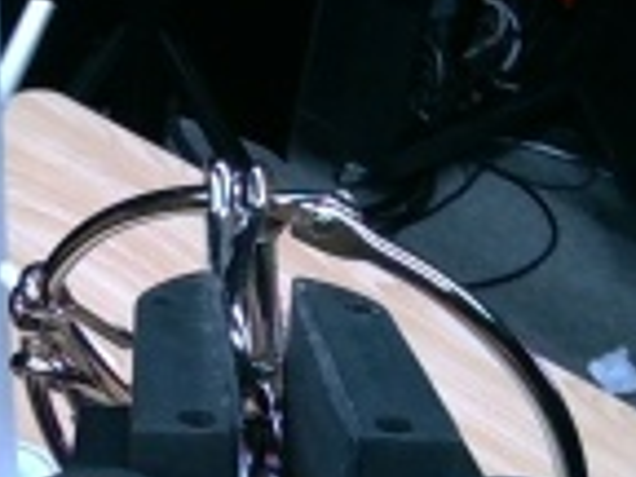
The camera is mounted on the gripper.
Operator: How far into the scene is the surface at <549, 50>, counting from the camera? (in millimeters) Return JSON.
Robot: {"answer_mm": 1998}
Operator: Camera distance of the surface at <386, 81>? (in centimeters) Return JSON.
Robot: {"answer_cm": 166.7}
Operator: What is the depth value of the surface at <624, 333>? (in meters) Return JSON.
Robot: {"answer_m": 1.647}
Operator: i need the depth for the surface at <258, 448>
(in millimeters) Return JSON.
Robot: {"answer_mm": 103}
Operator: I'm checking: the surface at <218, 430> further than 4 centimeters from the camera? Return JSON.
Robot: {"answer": true}
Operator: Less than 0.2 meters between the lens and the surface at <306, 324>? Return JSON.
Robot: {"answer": true}
